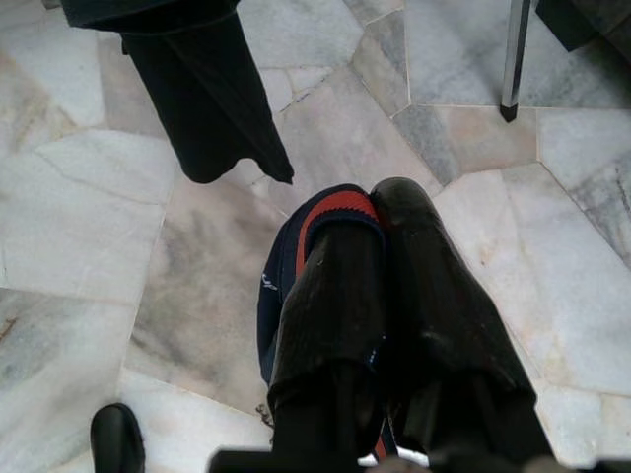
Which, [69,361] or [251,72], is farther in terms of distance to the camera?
[69,361]

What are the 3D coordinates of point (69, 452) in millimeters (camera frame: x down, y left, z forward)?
(332, 377, 609)

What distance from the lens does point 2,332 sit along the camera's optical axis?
0.648 meters

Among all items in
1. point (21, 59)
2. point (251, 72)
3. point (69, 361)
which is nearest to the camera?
point (251, 72)

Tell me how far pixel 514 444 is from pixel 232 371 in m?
0.609

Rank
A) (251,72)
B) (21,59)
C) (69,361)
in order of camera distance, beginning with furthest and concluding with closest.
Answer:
(21,59) > (69,361) > (251,72)

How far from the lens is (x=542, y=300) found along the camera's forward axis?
69.1cm

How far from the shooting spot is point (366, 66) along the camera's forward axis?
30.97 inches

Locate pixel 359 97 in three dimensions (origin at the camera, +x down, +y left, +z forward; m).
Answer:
(-0.264, -0.081, 0.770)

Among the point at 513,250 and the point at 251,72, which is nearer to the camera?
the point at 251,72

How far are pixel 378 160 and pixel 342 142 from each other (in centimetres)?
7.4

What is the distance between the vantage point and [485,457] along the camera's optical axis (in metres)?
0.082

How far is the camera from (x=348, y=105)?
2.508 feet

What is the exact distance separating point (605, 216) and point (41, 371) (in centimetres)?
100.4

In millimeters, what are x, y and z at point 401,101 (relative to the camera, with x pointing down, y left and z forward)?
(-255, -163, 771)

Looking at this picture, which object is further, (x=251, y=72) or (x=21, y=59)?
(x=21, y=59)

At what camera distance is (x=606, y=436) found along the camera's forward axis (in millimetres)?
641

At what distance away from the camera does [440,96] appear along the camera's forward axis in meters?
0.778

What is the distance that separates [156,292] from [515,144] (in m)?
0.704

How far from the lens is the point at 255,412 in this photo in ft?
2.061

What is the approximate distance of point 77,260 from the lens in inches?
26.67

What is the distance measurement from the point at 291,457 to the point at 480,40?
3.014ft

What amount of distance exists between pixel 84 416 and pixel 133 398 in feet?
0.255
